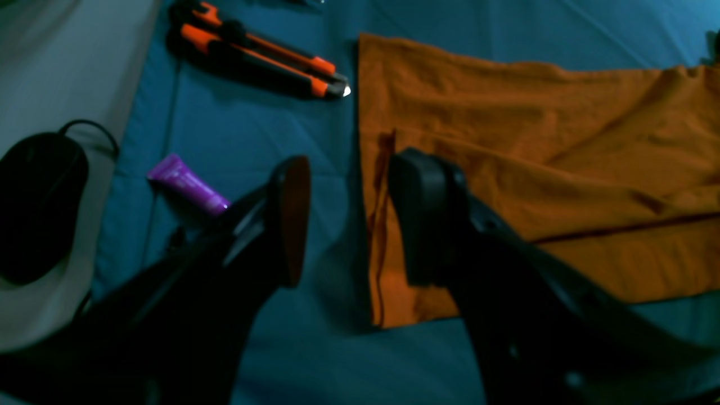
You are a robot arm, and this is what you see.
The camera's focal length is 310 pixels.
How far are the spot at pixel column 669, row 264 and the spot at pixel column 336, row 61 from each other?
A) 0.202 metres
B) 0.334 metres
B
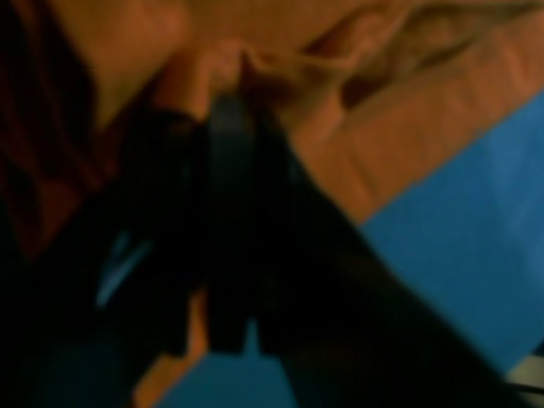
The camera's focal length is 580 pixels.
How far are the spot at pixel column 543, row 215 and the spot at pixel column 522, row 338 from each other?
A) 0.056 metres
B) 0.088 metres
A
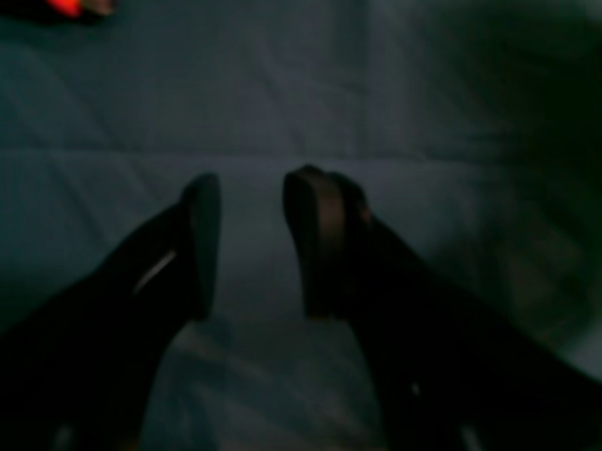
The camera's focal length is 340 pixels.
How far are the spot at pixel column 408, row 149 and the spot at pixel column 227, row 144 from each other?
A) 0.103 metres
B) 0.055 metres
A
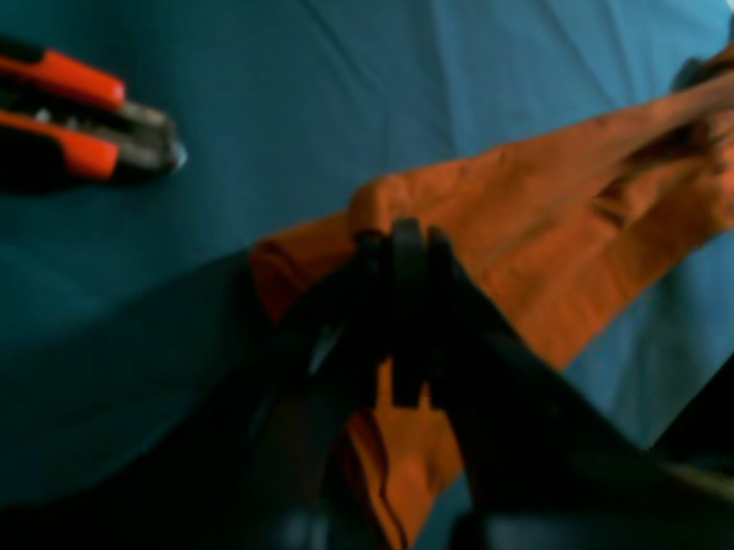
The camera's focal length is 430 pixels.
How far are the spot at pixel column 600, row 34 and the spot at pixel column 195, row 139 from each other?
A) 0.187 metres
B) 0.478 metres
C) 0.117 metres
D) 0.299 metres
D
